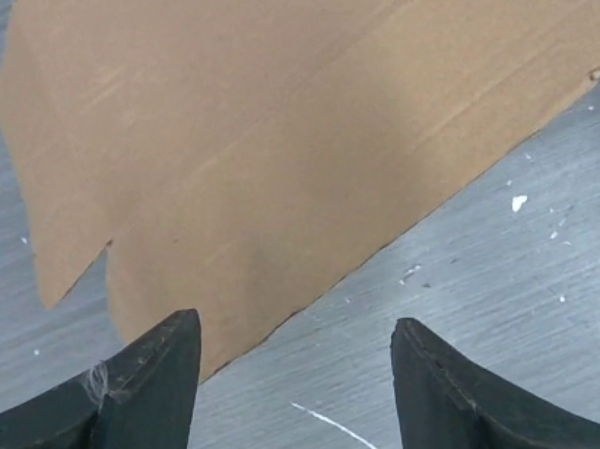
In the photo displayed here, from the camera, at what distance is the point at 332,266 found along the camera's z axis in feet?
0.58

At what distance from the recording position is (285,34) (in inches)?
7.85

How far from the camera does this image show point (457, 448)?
0.09 m

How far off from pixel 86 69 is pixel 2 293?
0.657 feet

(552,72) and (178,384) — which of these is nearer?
(178,384)

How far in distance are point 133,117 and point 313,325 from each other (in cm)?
18.2

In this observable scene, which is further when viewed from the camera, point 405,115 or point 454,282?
point 454,282

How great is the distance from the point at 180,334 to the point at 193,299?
0.06 m

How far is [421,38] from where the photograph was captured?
0.18 m

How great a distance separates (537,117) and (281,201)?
0.264 feet

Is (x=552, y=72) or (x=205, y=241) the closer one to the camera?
(x=552, y=72)

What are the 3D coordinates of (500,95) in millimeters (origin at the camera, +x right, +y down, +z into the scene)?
(59, -38, 170)

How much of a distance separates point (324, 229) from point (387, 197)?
0.02 meters

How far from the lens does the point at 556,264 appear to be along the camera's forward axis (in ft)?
1.10

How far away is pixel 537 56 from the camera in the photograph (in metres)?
0.17

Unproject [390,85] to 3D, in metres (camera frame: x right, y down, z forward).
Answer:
(0.028, -0.043, 0.181)

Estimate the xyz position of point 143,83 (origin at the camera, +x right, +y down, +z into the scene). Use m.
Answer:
(-0.059, -0.053, 0.220)

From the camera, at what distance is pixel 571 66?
0.545 feet

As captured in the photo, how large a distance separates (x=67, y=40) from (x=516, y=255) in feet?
0.86

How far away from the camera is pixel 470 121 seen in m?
0.17

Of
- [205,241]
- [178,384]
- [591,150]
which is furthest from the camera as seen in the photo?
[591,150]

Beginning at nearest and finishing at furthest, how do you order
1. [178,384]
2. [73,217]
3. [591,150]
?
1. [178,384]
2. [73,217]
3. [591,150]

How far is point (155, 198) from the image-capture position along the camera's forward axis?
0.668 ft
